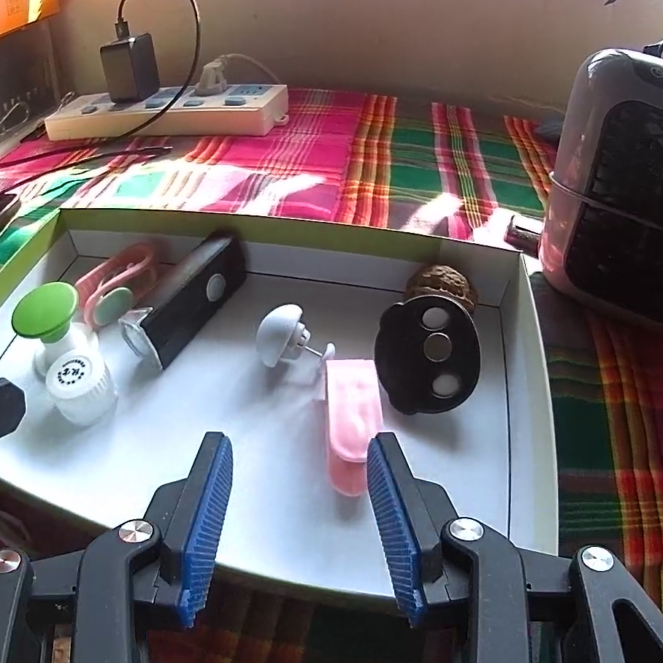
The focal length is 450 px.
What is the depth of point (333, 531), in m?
0.14
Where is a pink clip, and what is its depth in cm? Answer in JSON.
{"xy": [353, 388], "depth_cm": 15.1}
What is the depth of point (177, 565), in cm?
7.2
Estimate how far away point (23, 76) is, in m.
0.44
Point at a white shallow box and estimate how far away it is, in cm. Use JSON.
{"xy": [292, 532], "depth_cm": 14.1}
